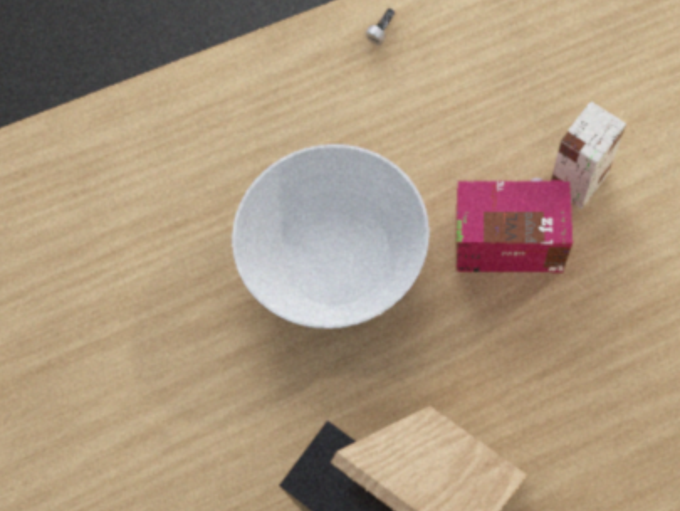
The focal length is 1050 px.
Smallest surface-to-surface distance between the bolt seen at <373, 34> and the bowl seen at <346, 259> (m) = 0.112
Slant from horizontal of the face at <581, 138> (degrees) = 1
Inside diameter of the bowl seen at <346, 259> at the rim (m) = 0.129
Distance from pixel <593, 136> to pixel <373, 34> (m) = 0.203
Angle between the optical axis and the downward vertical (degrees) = 21
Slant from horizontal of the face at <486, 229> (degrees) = 0
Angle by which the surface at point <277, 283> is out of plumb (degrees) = 43
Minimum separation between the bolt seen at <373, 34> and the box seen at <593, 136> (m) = 0.170
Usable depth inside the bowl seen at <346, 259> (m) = 0.041
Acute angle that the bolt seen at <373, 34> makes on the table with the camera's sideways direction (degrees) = 60
